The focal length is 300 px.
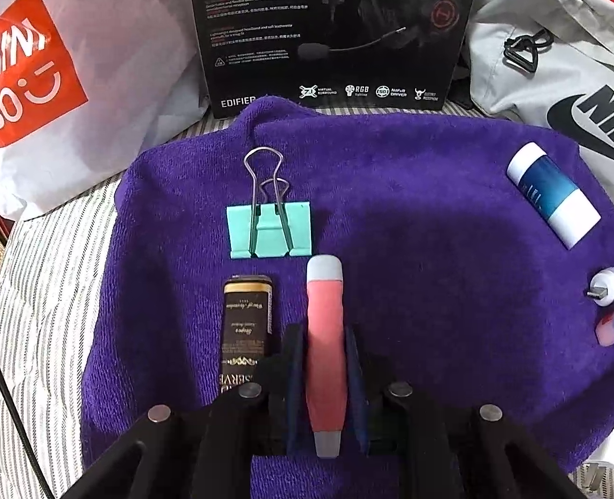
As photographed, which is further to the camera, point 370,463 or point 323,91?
point 323,91

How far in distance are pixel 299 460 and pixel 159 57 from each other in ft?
0.799

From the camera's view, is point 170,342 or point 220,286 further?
point 220,286

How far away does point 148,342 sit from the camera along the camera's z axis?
0.110 m

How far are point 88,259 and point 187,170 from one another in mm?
94

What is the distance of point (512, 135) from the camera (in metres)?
0.171

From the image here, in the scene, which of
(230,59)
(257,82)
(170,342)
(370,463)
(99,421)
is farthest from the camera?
(257,82)

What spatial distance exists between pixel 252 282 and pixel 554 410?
172mm

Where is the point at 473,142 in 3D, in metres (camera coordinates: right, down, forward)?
(0.116, -0.077, 0.174)

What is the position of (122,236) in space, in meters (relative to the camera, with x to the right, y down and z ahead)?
(-0.090, -0.007, 0.125)

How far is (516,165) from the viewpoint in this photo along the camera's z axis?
164mm

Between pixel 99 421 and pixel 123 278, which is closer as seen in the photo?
pixel 99 421

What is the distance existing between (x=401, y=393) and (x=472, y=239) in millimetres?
116

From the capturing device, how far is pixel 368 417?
0.222 ft

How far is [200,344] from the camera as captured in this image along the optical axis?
12.6 cm

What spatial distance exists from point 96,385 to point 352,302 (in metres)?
0.118

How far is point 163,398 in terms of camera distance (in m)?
0.099

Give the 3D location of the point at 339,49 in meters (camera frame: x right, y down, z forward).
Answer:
(0.022, -0.151, 0.185)

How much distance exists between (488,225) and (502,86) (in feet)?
0.498

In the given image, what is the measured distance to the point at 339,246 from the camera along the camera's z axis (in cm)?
15.2

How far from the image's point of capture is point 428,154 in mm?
178

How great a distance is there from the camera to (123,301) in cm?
10.9

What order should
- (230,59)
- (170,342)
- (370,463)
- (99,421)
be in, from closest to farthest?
(99,421), (370,463), (170,342), (230,59)
